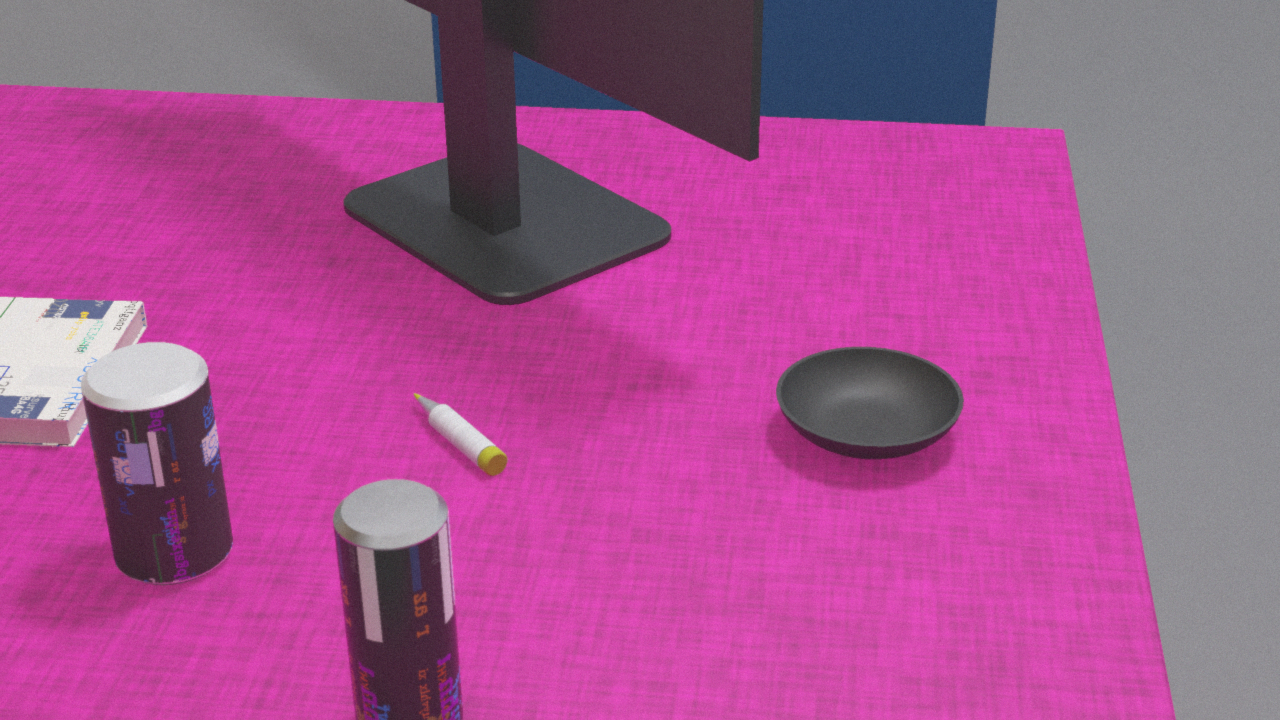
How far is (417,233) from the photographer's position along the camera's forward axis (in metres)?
1.357

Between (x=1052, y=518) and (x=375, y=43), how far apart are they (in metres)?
2.525

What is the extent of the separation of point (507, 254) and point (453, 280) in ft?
0.150

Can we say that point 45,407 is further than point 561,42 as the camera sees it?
No

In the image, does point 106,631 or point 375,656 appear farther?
point 106,631

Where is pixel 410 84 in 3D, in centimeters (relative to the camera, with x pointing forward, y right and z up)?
(322.1, -40.2, 48.3)

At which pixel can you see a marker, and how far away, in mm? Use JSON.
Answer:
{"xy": [464, 436], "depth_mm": 1116}

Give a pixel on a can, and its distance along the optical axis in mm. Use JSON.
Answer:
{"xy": [158, 462], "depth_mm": 972}

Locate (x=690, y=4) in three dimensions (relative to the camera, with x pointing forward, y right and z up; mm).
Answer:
(1131, 31, 219)

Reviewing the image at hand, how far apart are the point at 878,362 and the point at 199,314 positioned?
0.470 metres

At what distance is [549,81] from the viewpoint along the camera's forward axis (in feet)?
9.182

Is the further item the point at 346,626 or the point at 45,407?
the point at 45,407

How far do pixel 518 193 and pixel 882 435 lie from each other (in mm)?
365

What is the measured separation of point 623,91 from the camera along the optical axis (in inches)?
47.81

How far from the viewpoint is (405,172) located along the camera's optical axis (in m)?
1.447

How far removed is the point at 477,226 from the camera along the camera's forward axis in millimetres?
1366

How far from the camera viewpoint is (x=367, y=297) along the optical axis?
129.5 centimetres

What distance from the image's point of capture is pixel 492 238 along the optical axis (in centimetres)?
134.9

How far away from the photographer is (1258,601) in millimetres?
1983
